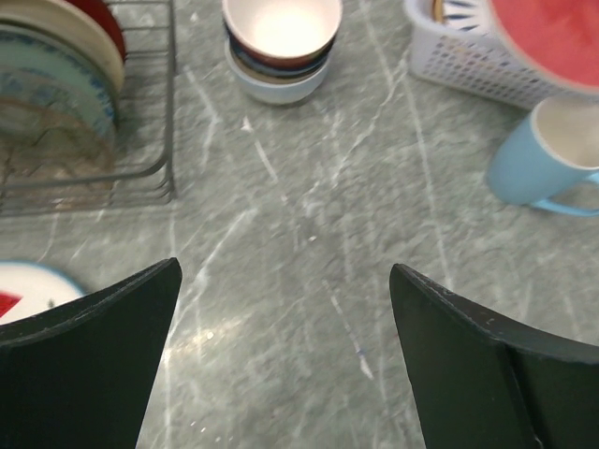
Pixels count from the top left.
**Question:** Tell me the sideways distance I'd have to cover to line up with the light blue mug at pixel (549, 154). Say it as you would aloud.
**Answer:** Right twenty-three centimetres.

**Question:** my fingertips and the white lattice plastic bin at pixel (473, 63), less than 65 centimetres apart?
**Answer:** Yep.

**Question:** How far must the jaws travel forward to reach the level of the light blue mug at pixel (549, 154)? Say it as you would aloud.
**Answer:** Eighteen centimetres.

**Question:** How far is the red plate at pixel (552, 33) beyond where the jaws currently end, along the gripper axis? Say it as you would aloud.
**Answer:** Twenty-four centimetres.

